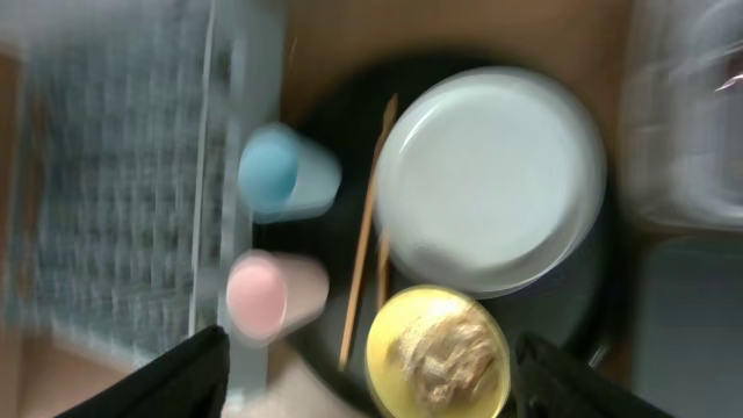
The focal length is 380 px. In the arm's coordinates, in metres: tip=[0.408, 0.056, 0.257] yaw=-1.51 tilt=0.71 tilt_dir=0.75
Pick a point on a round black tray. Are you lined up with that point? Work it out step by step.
Round black tray: at (553, 309)
Going straight down, the gripper lands at: (514, 277)
Offset right in the picture ≈ 0.029 m
Offset up in the picture ≈ -0.025 m
Picture right, in the arm's axes = (cos(yaw), sin(yaw)) = (cos(-1.51), sin(-1.51)) = (0.061, -0.998)
Picture up, in the arm's axes = (-sin(yaw), cos(yaw)) = (0.998, 0.061)
Move = offset right × picture right + offset up × picture up = 0.029 × (0.061, -0.998) + (-0.025) × (0.998, 0.061) = (-0.023, -0.030) m
New position = tip + move = (0.408, 0.056) + (-0.023, -0.030) = (0.385, 0.026) m
Distance to move = √((-0.023)² + (-0.030)²) = 0.038 m
Lined up (within 0.02 m)? 0.038 ≥ 0.02, so no
